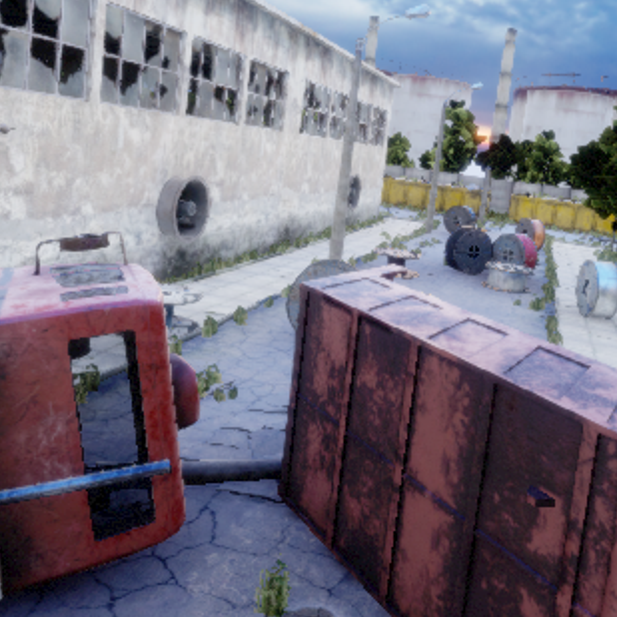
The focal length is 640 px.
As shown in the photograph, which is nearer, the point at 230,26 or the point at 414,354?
the point at 414,354

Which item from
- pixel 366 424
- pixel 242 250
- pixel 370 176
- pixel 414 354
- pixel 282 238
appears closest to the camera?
pixel 414 354

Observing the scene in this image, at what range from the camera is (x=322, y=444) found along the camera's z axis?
8682 mm

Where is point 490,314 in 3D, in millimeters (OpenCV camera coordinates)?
(6286, 179, 21440)

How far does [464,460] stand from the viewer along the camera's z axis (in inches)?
249

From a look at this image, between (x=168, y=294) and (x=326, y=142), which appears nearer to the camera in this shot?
(x=168, y=294)

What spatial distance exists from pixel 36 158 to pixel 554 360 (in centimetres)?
1348

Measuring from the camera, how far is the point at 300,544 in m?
8.76

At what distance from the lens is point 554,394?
553cm

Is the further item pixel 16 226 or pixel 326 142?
pixel 326 142

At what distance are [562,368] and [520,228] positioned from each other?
113 feet

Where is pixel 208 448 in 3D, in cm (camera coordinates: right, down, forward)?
(-148, 214, 1104)

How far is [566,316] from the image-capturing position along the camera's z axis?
2211 centimetres

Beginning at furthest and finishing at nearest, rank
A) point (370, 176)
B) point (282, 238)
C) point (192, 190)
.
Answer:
point (370, 176) → point (282, 238) → point (192, 190)

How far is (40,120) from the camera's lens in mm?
15666

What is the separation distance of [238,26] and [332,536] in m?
19.5

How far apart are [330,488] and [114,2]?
14.2 meters

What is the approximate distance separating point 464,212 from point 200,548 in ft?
120

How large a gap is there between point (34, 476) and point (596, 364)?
575 cm

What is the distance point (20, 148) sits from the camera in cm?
1536

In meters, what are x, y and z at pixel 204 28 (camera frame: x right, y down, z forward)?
(-3.35, -9.24, 20.82)

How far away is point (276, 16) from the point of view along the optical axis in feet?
81.9

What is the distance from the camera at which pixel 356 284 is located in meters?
9.27
